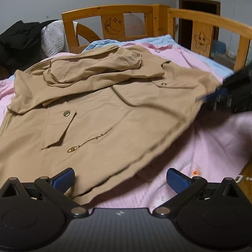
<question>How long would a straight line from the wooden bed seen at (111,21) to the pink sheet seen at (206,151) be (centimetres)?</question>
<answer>70.3 cm</answer>
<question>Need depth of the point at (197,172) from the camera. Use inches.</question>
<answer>6.5 in</answer>
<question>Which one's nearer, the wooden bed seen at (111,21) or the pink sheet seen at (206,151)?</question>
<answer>the pink sheet</answer>
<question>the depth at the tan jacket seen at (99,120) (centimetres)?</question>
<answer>24.4 cm</answer>
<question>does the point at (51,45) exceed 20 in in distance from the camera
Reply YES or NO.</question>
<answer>YES</answer>
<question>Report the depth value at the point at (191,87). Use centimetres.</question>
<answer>29.4 cm</answer>
